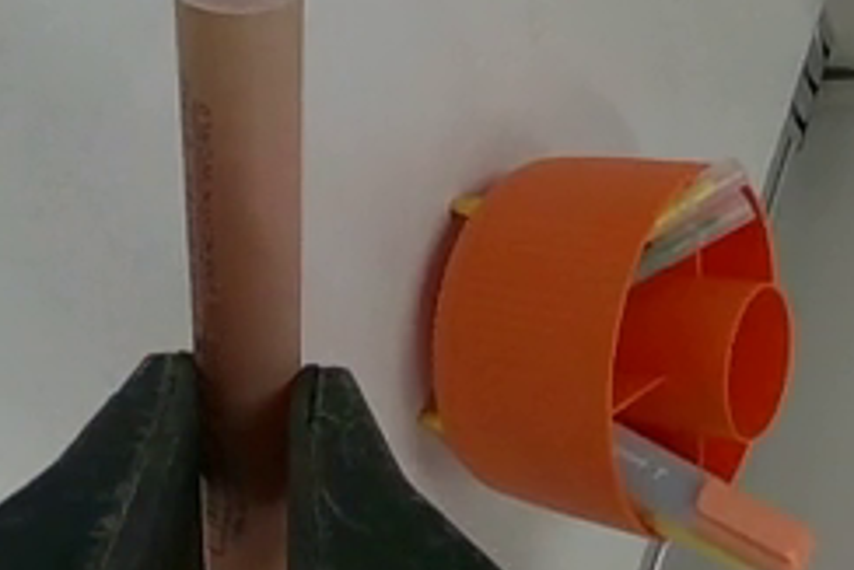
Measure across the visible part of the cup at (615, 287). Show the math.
True size ≈ 13.7 cm
Endpoints: (585, 517), (633, 160)
Size in the image = √((633 − 585)² + (517 − 160)²) = 360 px
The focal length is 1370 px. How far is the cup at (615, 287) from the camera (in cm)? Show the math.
Depth = focal length × true size / size in the image = 1370 × 13.7 / 360 = 52.1 cm
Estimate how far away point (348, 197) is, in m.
0.51
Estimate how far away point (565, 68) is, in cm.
61.8
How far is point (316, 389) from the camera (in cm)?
13.2
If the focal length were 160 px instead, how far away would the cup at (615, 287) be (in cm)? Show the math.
Depth = focal length × true size / size in the image = 160 × 13.7 / 360 = 6.1 cm
